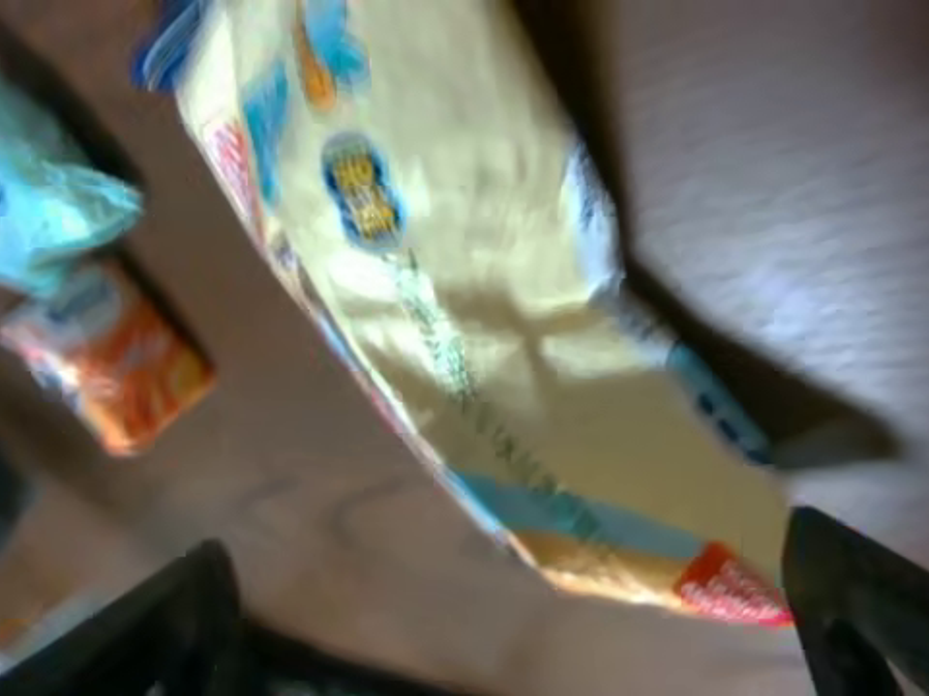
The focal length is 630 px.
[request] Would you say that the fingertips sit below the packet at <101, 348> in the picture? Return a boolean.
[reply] true
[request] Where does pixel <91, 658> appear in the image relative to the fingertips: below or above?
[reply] below
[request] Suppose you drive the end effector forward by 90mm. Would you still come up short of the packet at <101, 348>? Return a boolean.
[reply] true
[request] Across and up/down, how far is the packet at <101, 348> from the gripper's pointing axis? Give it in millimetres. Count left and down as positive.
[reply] [+162, +37]
